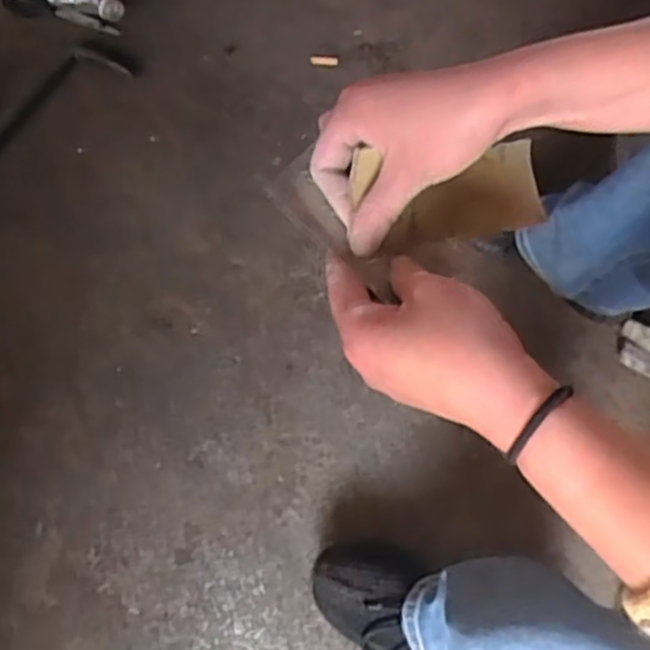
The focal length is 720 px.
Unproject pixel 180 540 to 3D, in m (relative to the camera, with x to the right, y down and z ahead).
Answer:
(-0.150, 0.218, 0.778)

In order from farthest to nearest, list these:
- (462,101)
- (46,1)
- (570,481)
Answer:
(46,1) → (462,101) → (570,481)

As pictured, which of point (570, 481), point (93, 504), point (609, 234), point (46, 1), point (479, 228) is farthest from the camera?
point (46, 1)

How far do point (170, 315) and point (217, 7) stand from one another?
0.419m

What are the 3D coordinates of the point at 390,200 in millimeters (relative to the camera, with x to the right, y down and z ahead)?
(36, -69, 391)

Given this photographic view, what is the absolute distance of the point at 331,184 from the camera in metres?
0.404

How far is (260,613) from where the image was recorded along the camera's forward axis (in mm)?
772

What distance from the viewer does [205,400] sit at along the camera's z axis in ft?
2.662

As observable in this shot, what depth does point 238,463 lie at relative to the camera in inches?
31.53

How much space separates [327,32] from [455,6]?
7.90 inches

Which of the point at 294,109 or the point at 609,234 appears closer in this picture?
the point at 609,234

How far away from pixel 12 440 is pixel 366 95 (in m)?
0.587

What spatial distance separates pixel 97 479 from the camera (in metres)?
0.780

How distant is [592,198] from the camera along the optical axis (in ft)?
2.150

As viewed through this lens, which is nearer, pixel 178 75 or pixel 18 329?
pixel 18 329

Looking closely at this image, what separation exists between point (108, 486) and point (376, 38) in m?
0.637

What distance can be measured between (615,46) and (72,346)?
2.103 feet

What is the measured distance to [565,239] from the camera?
0.717 meters

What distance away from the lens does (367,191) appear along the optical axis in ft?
1.326

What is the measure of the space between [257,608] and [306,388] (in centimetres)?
22.5

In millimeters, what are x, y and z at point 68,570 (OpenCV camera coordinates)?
(-258, 243, 760)

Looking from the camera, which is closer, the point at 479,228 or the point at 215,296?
the point at 479,228

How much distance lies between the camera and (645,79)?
360mm
